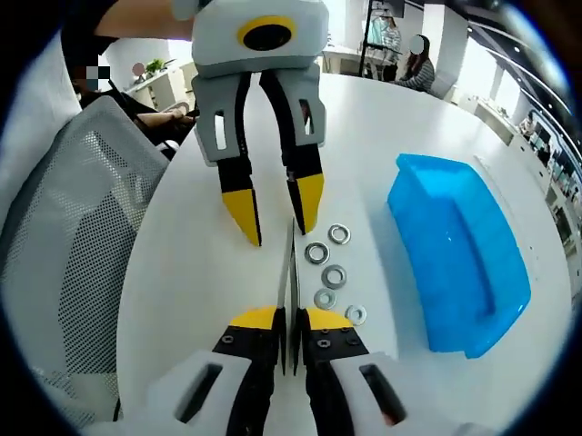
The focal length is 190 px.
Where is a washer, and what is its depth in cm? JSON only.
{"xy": [330, 268], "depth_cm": 13.9}
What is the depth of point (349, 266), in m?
0.140
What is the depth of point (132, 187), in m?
0.179
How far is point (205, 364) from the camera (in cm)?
4.7
